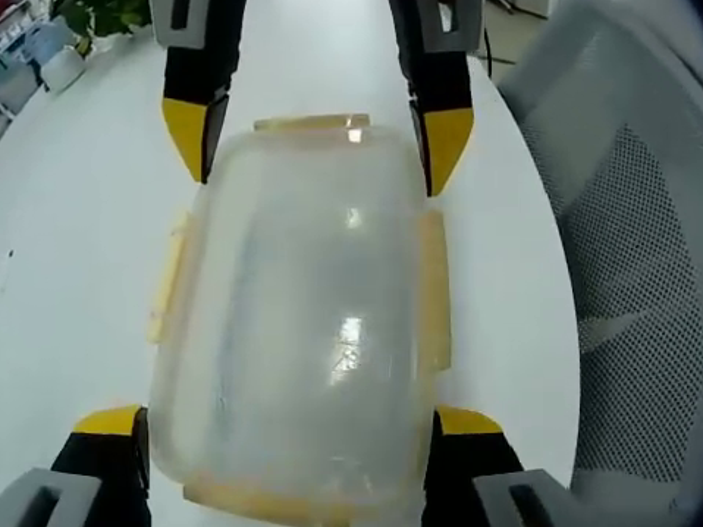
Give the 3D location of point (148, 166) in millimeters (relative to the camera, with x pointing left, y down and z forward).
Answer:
(197, -98, 251)

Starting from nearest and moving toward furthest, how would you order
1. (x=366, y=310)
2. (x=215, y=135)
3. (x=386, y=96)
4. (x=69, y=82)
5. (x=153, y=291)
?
(x=215, y=135) → (x=366, y=310) → (x=153, y=291) → (x=386, y=96) → (x=69, y=82)

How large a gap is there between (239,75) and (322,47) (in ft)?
0.349

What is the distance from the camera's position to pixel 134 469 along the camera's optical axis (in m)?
0.054

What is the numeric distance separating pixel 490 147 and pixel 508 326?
14.9cm

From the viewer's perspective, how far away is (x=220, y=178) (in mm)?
194

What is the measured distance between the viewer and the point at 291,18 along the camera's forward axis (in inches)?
14.52

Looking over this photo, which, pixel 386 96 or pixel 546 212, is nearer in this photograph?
pixel 546 212

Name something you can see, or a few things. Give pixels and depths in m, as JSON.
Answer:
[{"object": "white worktop", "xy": [59, 278], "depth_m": 0.206}]

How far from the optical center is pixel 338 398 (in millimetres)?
145

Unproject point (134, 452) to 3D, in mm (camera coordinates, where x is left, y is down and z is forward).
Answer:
(59, 55, 60)

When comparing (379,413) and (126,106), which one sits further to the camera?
(126,106)

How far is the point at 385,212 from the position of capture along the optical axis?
18.6 centimetres

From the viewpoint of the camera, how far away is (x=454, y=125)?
0.112 meters

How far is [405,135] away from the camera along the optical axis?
24.2 cm

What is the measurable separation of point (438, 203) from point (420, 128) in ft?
0.345

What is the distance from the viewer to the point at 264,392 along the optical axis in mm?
145

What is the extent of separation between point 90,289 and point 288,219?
0.630 feet
